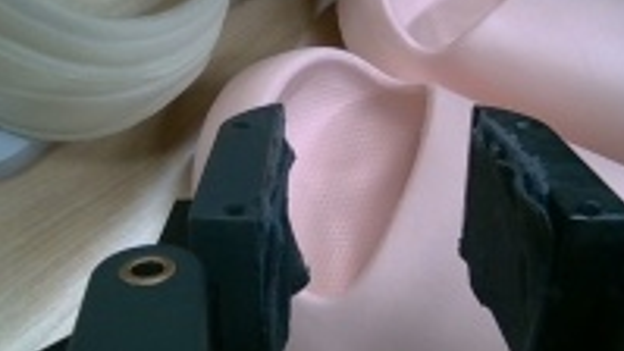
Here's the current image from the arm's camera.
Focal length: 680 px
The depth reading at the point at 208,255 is 7.8 cm.
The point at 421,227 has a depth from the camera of 18.8 cm.
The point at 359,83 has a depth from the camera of 23.3 cm.
